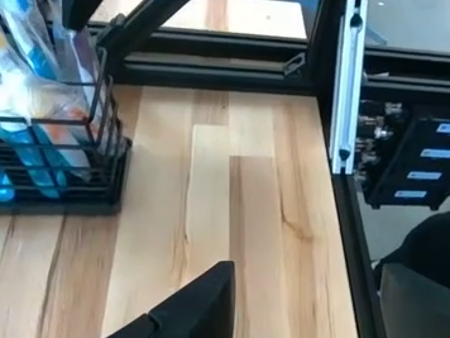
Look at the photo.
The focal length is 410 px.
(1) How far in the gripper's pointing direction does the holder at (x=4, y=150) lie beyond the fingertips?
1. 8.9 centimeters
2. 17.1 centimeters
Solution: 2. 17.1 centimeters
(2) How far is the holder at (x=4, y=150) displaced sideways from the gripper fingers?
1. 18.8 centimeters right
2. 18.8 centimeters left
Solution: 2. 18.8 centimeters left
